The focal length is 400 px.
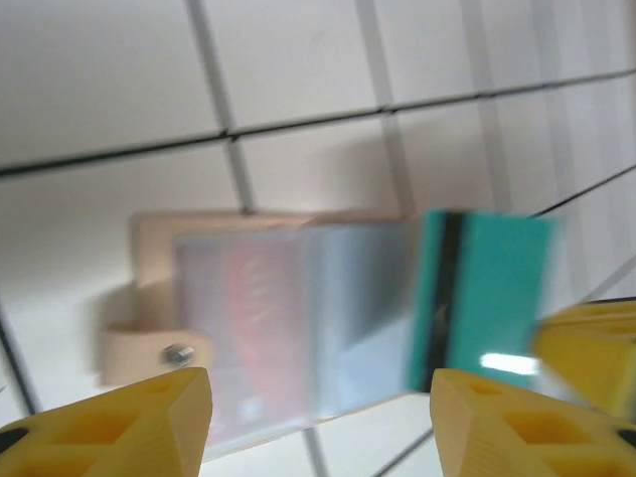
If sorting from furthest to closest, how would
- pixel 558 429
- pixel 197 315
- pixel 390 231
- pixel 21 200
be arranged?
pixel 390 231
pixel 197 315
pixel 21 200
pixel 558 429

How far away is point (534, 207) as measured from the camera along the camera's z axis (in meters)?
0.321

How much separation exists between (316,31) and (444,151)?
4.36 inches

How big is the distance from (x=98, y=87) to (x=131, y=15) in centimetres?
3.2

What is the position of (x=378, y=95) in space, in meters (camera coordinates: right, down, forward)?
(0.035, -0.081, 0.227)

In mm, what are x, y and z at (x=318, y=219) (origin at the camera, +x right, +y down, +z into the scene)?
(0, -9, 203)

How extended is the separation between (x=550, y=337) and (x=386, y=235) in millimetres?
92

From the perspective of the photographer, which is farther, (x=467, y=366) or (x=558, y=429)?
(x=467, y=366)

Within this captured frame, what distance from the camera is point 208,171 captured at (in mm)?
172

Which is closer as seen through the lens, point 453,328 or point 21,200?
point 21,200

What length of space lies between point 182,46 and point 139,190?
0.209 feet

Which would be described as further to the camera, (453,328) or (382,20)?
(382,20)

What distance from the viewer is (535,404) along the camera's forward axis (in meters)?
0.072

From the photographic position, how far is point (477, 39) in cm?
27.9

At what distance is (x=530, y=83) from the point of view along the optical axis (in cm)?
31.8

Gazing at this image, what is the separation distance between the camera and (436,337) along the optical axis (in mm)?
175

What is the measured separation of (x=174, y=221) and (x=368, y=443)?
161 millimetres

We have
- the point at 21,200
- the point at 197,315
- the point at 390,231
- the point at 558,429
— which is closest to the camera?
the point at 558,429

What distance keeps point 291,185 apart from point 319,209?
2.0 centimetres

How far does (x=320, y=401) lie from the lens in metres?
0.195

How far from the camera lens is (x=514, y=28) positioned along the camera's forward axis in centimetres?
30.5

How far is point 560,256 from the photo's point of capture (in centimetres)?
34.5

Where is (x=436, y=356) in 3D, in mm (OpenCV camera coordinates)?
(53, 53, 176)
